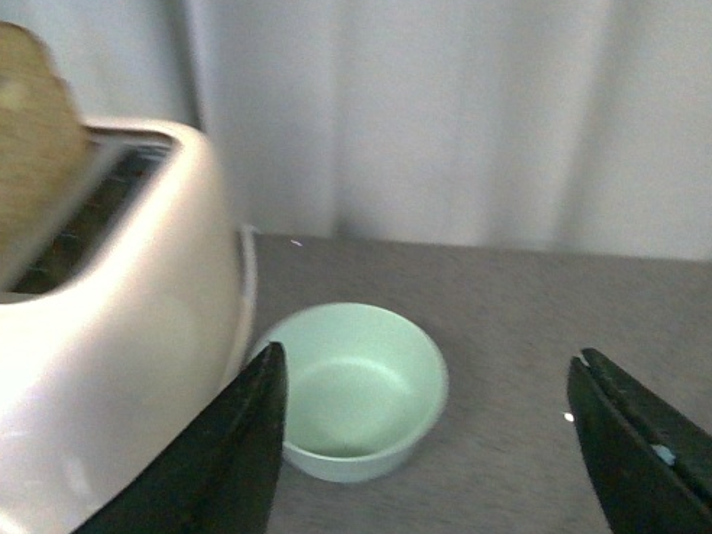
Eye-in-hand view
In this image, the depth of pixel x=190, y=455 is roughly 7.4 centimeters.
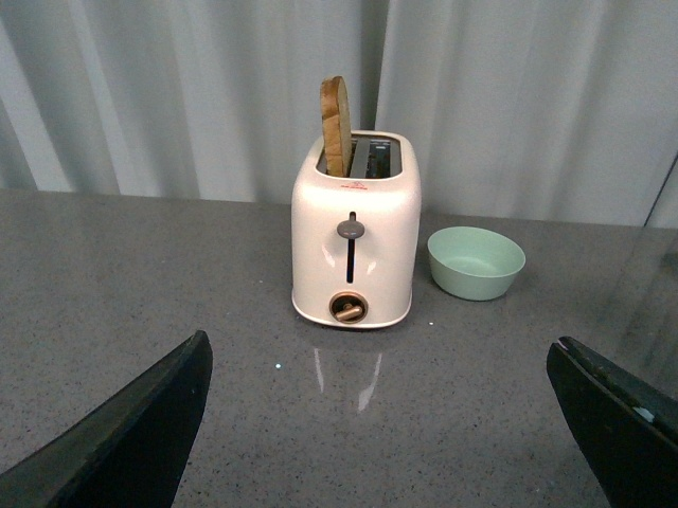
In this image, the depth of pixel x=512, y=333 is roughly 46.4 centimeters.
